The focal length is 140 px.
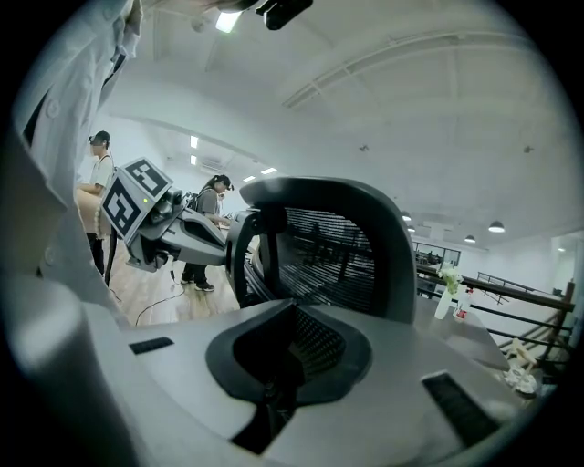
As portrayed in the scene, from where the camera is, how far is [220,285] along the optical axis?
6.249ft

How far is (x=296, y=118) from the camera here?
1962mm

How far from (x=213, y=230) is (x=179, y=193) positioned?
8.3cm

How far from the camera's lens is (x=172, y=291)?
1419 millimetres

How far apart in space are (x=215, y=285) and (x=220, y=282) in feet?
0.467

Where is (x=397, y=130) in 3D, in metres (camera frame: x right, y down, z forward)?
(2.062, -1.978, 1.961)

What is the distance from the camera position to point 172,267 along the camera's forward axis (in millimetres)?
1990

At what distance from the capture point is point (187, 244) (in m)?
0.156

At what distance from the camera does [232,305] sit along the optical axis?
153.6cm

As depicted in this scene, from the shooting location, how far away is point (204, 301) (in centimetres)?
146.1

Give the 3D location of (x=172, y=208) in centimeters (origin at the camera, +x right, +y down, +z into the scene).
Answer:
(-17.2, -3.3, 16.1)

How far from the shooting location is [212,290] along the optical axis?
68.39 inches
